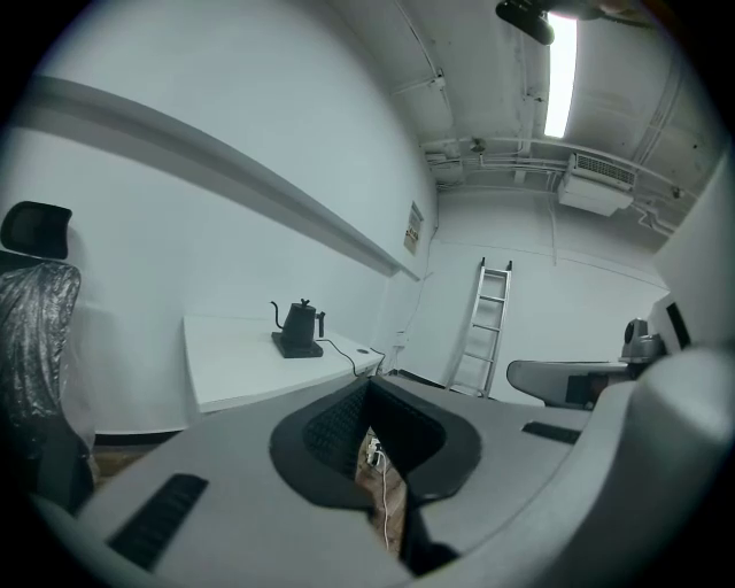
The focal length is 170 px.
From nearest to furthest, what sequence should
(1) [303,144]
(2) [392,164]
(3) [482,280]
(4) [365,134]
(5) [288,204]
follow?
1. (1) [303,144]
2. (5) [288,204]
3. (4) [365,134]
4. (2) [392,164]
5. (3) [482,280]

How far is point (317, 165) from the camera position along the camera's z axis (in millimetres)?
789

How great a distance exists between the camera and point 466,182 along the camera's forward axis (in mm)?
2215

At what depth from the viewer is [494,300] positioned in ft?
6.040

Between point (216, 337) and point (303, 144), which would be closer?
point (216, 337)

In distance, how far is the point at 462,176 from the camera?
2.042 meters

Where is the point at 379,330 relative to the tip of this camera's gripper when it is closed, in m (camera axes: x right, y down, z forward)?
(0.132, 0.374, 1.849)

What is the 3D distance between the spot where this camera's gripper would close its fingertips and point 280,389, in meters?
0.423

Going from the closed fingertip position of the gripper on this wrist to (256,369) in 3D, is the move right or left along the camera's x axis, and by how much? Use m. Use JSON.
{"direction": "left", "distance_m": 0.333}

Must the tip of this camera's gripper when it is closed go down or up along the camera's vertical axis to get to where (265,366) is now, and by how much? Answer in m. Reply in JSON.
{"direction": "down", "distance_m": 0.175}

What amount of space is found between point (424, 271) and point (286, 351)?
2259 millimetres

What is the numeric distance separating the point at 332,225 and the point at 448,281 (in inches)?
71.48

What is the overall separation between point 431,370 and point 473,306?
104.7 centimetres

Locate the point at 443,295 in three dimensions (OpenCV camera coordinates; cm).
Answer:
(106.9, 3.9, 230.9)

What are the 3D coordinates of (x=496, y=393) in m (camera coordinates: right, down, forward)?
(1.599, 1.244, 1.678)

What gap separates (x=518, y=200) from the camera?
1865 mm

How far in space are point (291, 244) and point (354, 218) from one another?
1.456 ft

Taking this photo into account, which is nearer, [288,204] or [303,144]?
[303,144]

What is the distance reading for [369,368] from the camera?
2.616ft

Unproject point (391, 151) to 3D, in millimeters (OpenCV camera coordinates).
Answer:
(211, -1266, 1287)

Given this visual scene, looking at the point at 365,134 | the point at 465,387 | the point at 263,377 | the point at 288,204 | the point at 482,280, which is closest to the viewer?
the point at 263,377

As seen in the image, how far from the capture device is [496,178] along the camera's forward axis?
1980 mm

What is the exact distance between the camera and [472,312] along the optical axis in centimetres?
207.0

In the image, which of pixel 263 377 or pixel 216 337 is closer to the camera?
pixel 263 377

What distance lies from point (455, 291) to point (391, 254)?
1.222 metres

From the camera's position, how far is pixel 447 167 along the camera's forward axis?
196.7cm

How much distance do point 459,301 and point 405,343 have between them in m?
0.958
